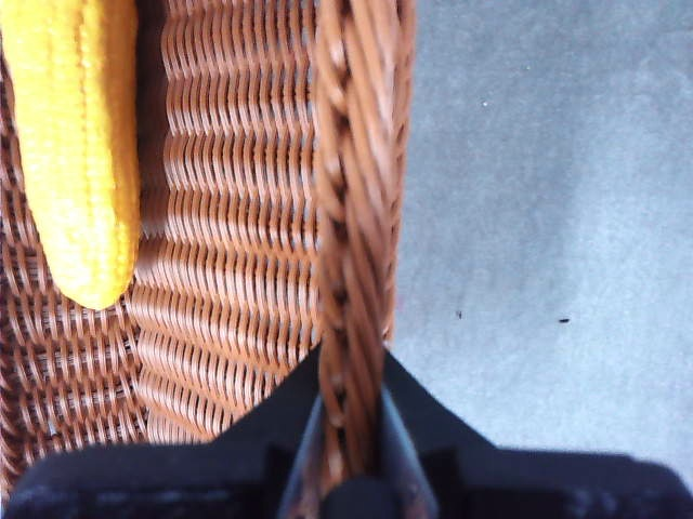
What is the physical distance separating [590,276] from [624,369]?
2.09 inches

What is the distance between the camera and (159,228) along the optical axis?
0.22 m

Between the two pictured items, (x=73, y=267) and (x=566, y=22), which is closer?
(x=73, y=267)

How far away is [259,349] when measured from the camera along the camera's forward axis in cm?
19.2

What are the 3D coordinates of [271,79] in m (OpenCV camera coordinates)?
(-0.030, -0.064, 0.176)

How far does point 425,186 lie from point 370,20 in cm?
18.9

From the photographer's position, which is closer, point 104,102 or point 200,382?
point 104,102

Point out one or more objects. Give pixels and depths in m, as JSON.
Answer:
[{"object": "basket", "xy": [352, 216], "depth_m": 0.093}]

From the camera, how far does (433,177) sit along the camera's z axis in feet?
0.89

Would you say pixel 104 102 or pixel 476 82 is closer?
pixel 104 102

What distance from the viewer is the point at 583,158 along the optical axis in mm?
251

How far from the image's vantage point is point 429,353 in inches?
11.20

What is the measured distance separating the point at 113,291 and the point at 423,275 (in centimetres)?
15.9

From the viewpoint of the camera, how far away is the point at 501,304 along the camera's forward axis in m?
0.27

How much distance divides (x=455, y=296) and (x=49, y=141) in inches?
8.16

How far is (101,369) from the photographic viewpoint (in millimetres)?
244

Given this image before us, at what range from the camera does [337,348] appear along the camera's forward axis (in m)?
0.10

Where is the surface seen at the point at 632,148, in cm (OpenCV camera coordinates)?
(13.8, -5.5, 24.5)
